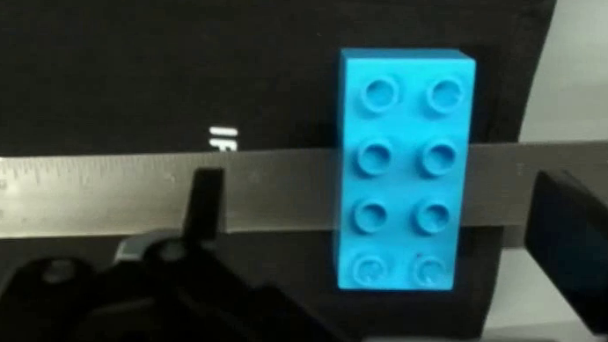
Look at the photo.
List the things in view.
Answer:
Toy brick, metal ruler, black surface, gripper fingers.
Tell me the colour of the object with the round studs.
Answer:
It is bright blue.
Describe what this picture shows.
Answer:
A blue toy brick with eight round studs lies across a metal ruler on a black surface, with dark gripper parts in the foreground.
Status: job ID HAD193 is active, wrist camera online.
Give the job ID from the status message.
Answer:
The job ID is HAD193.
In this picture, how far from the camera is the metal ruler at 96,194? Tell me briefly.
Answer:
0.176 m.
